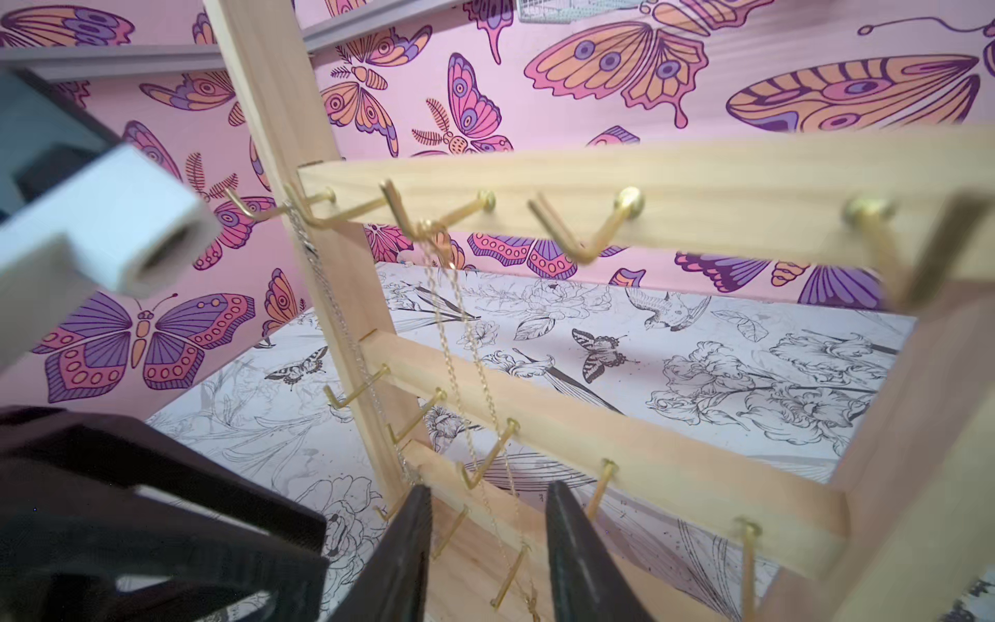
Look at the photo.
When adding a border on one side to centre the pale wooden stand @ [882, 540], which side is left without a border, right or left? Left.
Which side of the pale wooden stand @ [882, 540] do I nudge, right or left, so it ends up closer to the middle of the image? Right.
